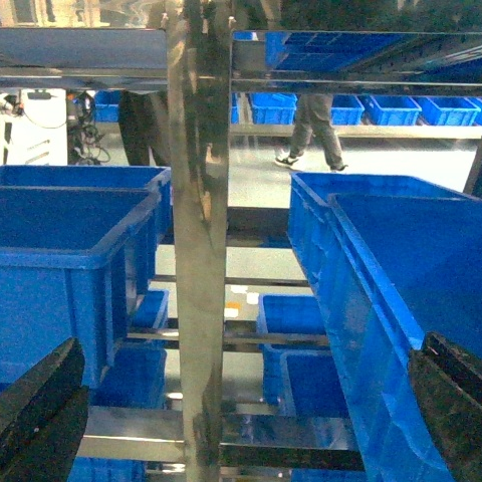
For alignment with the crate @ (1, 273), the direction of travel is left.
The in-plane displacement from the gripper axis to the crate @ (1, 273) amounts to 9.0 inches left and 6.4 inches down.
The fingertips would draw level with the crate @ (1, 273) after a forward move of 10.9 inches.
